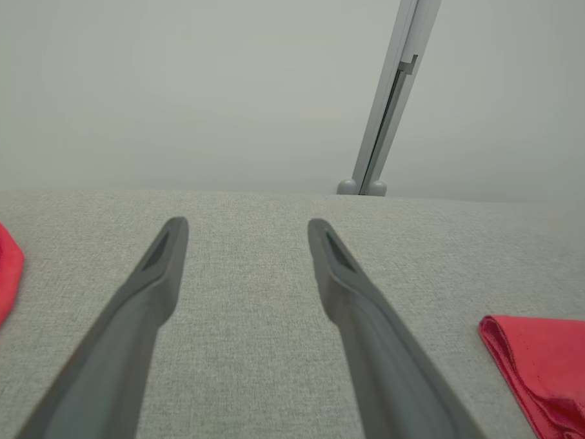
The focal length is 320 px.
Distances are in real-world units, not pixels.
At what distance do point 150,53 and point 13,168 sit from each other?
15.75 inches

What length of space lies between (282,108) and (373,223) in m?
0.35

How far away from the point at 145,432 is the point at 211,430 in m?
0.03

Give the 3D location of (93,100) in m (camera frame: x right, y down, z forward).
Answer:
(-0.371, -0.223, 0.538)

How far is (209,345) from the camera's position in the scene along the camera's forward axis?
0.20 metres

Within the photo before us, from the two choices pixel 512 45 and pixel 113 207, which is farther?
pixel 512 45

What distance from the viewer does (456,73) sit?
0.61 metres

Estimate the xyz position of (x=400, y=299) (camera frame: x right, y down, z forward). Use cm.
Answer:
(8.2, 6.2, 25.6)

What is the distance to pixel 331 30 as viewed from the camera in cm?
53.4

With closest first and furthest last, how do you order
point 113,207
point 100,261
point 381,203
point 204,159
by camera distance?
1. point 100,261
2. point 113,207
3. point 381,203
4. point 204,159

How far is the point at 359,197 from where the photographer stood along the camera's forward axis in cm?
40.5

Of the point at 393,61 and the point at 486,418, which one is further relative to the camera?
the point at 393,61

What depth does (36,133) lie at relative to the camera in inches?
21.91

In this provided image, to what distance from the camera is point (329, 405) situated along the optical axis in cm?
18.3

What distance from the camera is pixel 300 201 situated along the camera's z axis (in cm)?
37.6

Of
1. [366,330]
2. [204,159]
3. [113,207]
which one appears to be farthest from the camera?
[204,159]

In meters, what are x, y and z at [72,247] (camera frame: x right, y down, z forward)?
(-0.193, 0.025, 0.256)

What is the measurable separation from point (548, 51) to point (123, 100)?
2.627 ft

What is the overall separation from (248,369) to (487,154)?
2.412ft

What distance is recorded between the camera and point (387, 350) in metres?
0.07

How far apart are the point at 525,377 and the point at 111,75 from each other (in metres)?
0.67

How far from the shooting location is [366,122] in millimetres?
645

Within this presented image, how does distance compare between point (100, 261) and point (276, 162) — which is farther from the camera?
point (276, 162)
